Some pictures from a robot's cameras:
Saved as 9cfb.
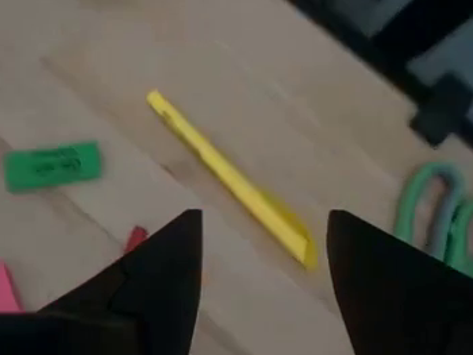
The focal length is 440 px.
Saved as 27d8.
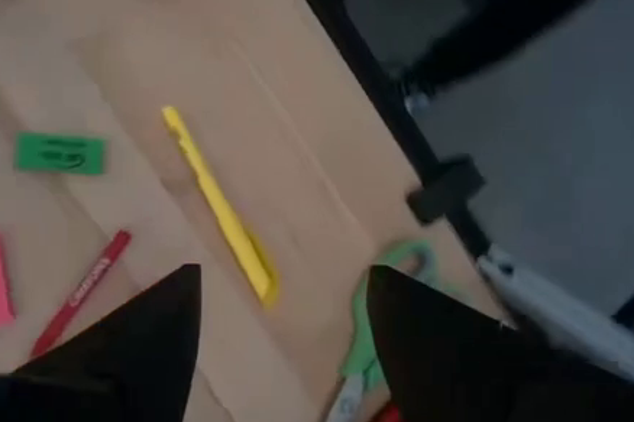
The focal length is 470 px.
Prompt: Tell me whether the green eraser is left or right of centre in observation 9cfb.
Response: left

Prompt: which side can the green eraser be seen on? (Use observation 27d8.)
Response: left

